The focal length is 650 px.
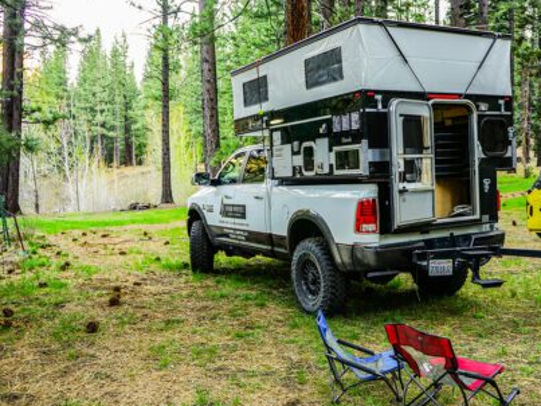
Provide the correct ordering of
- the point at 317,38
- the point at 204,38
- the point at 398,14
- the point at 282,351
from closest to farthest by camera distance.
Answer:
1. the point at 282,351
2. the point at 317,38
3. the point at 204,38
4. the point at 398,14

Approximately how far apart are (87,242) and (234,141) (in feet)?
20.1

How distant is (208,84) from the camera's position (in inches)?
383

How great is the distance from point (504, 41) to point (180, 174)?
11672 millimetres

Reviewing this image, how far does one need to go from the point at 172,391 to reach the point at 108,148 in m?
6.64

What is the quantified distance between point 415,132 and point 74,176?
13.0 ft

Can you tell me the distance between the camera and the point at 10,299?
452cm

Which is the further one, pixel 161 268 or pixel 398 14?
pixel 398 14

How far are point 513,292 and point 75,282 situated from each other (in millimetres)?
3289

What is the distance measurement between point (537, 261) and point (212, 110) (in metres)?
5.77

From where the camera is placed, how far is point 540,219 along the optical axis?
12.5ft

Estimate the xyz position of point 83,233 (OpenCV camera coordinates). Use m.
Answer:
(-1.78, 0.29, 6.53)

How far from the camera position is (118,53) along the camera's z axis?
21.2ft

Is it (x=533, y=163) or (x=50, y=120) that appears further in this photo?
(x=533, y=163)

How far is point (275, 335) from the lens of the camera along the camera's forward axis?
3973mm

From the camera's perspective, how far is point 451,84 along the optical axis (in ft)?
13.3

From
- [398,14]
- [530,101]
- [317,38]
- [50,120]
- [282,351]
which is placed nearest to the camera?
[282,351]

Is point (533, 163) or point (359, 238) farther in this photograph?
point (533, 163)

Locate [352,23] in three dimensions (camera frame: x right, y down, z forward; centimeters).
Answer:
(49, -108, 389)

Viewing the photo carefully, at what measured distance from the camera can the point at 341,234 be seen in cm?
417

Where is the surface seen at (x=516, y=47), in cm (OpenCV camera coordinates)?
(332, -211, 856)

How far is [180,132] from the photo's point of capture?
17.0 m

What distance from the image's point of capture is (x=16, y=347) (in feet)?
12.0
